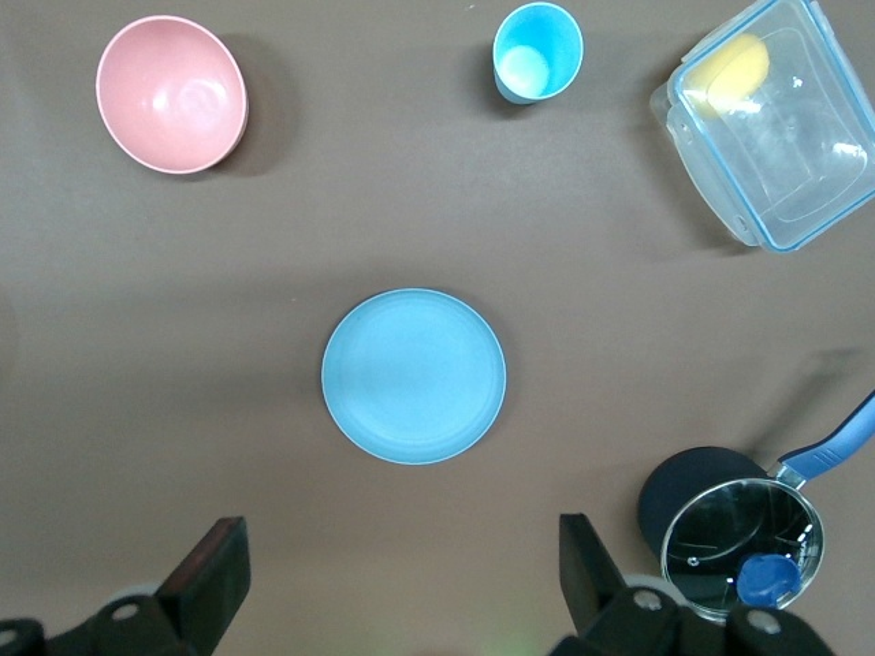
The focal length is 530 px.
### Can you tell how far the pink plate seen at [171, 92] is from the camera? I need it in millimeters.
525 millimeters

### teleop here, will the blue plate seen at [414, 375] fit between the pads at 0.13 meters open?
nope

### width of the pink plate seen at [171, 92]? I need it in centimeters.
13.9 centimeters

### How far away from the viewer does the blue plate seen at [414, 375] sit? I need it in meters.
0.595 meters

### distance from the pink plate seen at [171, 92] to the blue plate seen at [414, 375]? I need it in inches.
15.1 inches

